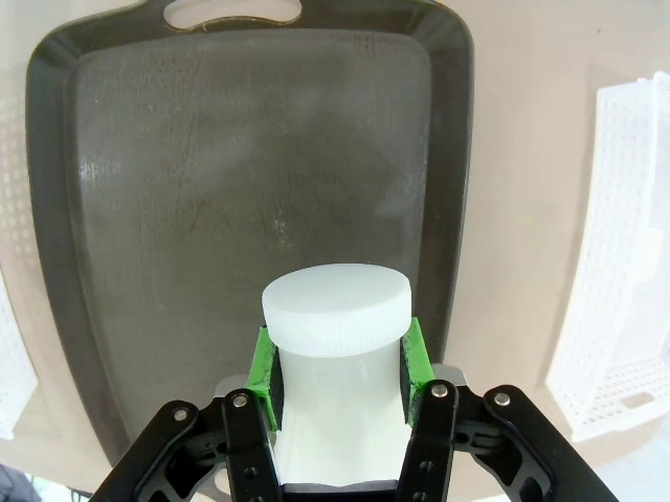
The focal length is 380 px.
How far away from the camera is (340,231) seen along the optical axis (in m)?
0.245

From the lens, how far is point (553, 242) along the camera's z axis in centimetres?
26.4

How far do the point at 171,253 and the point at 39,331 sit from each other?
16.0 cm

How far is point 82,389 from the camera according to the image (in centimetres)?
24.3

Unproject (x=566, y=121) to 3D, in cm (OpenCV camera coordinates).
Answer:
(17.2, -10.3, 23.3)

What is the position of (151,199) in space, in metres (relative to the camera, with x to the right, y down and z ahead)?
(-0.120, -0.040, 0.226)

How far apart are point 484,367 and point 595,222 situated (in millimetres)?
152

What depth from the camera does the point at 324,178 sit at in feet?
0.762

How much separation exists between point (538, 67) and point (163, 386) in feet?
1.234

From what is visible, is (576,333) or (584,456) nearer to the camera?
(576,333)

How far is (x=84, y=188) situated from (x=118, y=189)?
2.8cm

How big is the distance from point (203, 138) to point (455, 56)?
0.531 ft

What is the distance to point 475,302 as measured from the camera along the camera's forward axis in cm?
27.6

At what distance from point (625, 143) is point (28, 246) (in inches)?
17.88

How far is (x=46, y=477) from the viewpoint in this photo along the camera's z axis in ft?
1.064

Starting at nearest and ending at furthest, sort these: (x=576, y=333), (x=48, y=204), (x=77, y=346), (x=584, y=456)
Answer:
(x=48, y=204), (x=77, y=346), (x=576, y=333), (x=584, y=456)

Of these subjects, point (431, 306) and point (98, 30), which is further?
point (431, 306)

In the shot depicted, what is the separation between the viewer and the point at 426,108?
0.222 meters

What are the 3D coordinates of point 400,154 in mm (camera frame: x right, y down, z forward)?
(41, -67, 231)

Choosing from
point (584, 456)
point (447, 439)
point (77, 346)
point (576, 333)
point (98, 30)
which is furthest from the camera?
point (584, 456)

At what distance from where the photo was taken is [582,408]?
9.49 inches

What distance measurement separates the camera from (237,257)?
245mm

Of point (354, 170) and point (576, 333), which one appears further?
point (576, 333)
